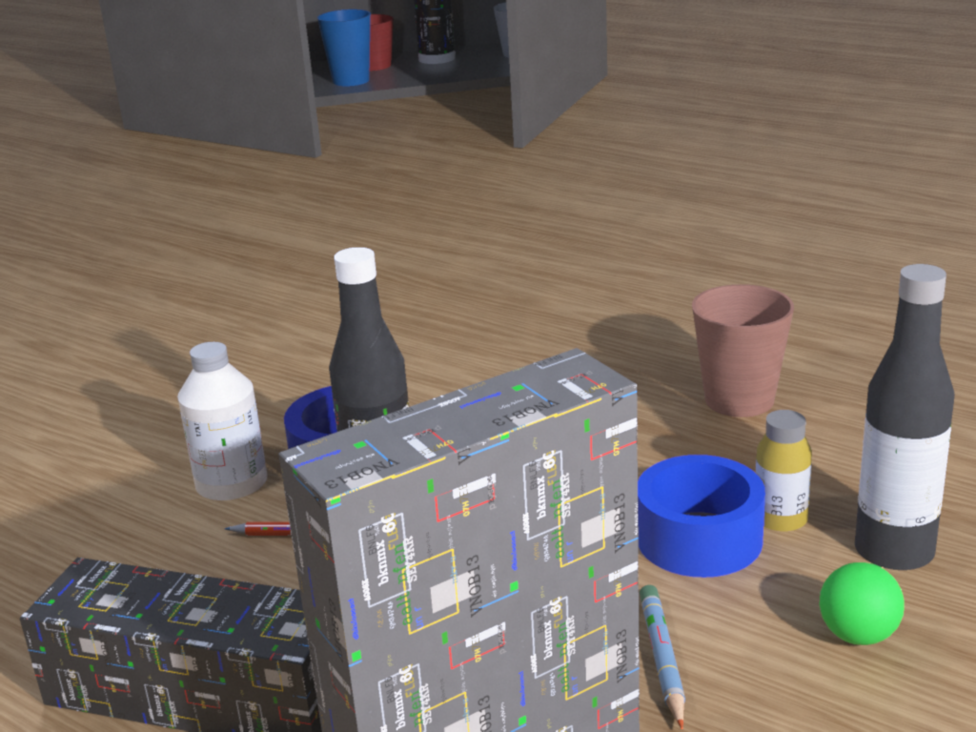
[request] Measure how far the cup at (742, 351) and the bottle at (221, 426) are from each other. Tell me briefly.
[reply] 45.5 cm or so.
[request] From where the camera is, is point (294, 7) the more distant one compared to point (642, 528)?
[reply] yes
[request] which one is more distant the cup at (742, 351) or point (420, 468)
Tell me briefly.
[reply] It would be the cup at (742, 351).
[request] Distance of the bottle at (221, 426) from the lens? Tell me briefly.
[reply] That's 109.3 cm.
